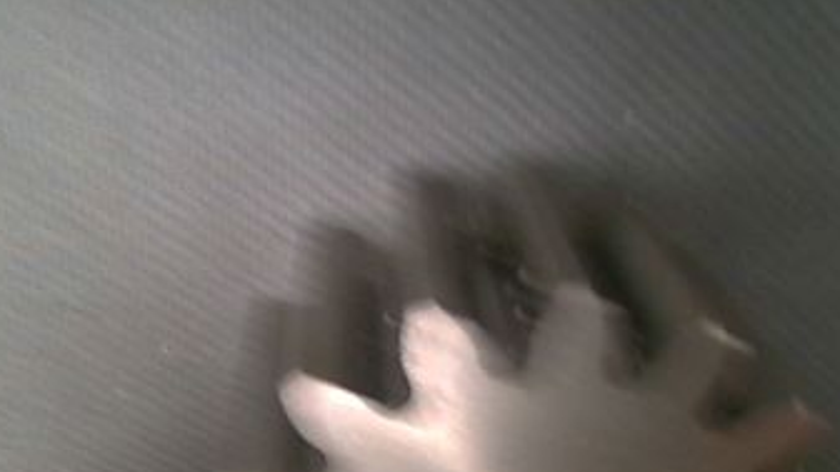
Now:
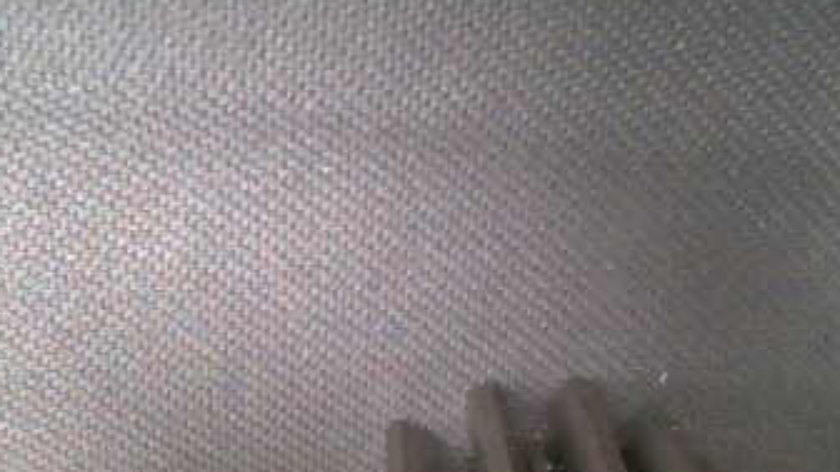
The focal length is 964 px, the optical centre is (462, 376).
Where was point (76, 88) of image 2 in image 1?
out of view
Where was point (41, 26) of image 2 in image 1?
out of view
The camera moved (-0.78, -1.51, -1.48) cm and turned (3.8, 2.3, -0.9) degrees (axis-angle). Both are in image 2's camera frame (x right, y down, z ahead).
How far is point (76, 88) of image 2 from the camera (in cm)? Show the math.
Match in image 1: out of view, so can't triangulate
Depth by eye ≈ 7.7 cm
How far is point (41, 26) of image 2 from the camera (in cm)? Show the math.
Match in image 1: out of view, so can't triangulate
Depth by eye ≈ 7.5 cm
